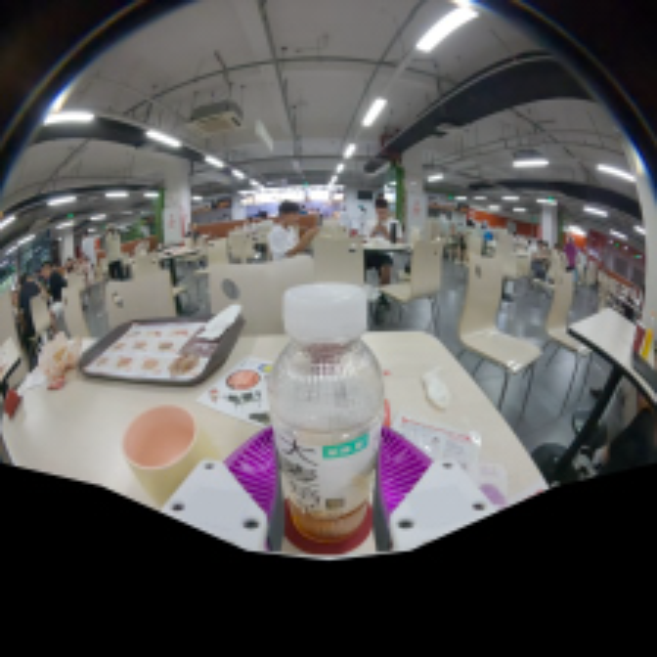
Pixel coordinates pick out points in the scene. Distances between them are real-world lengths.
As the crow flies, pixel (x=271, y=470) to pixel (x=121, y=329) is 734 mm.
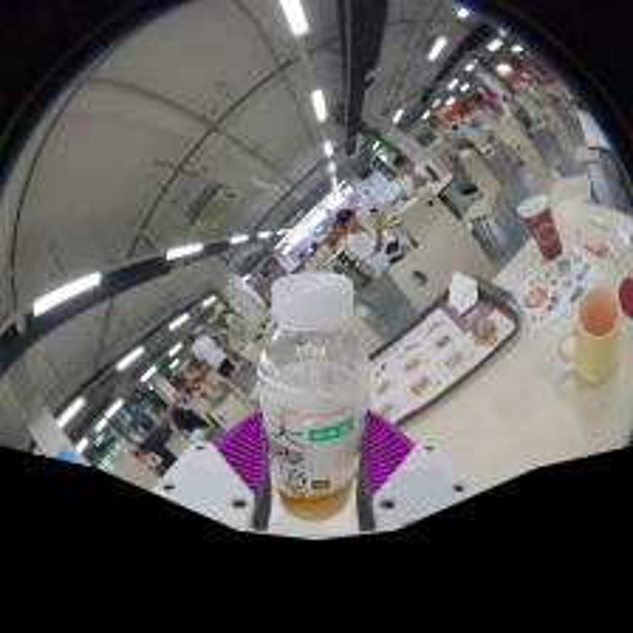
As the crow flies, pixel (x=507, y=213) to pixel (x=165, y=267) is 5553 mm.
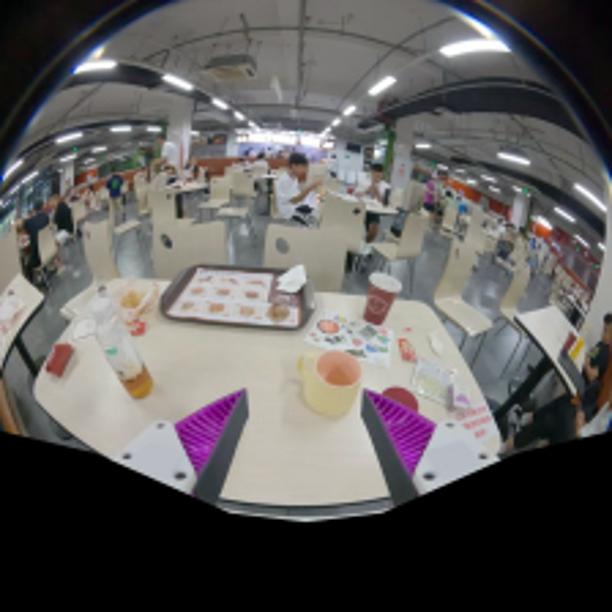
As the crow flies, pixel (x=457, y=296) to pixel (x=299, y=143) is 7310 mm.
